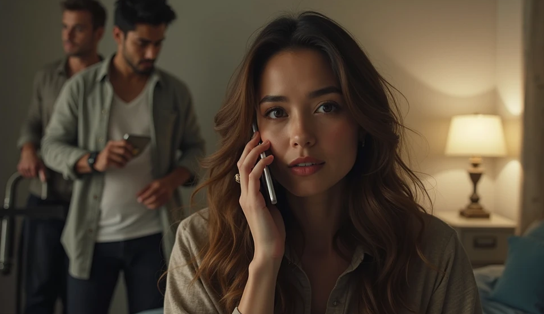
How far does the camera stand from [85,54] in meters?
3.14

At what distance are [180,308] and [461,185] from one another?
3.19 metres

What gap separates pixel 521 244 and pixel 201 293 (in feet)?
5.25

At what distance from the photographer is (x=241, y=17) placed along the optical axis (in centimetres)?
388

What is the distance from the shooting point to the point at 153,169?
2.52m

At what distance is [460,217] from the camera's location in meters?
3.65

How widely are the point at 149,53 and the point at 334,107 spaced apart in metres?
1.54

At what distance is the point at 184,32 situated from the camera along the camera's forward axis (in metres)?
3.86

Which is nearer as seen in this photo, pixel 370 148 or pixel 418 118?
pixel 370 148

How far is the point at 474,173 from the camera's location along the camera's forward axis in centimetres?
361

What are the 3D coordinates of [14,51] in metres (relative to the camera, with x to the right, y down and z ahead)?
(-1.74, -0.71, 3.81)

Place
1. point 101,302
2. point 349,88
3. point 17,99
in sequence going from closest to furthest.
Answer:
point 349,88, point 101,302, point 17,99

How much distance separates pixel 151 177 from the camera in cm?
252

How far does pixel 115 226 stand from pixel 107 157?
0.31m

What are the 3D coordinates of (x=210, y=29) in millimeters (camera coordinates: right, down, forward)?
(-427, -883, 3872)

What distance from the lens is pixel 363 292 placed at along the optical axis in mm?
1234

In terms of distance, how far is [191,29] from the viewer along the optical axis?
386 cm

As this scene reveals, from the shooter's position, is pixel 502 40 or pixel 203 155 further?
pixel 502 40

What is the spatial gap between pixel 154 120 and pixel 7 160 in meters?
1.84

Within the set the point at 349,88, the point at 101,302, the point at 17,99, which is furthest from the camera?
the point at 17,99

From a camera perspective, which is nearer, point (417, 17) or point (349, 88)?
point (349, 88)

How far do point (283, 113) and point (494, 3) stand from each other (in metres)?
3.25

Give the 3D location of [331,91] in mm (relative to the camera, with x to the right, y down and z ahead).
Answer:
(127, -140, 1195)
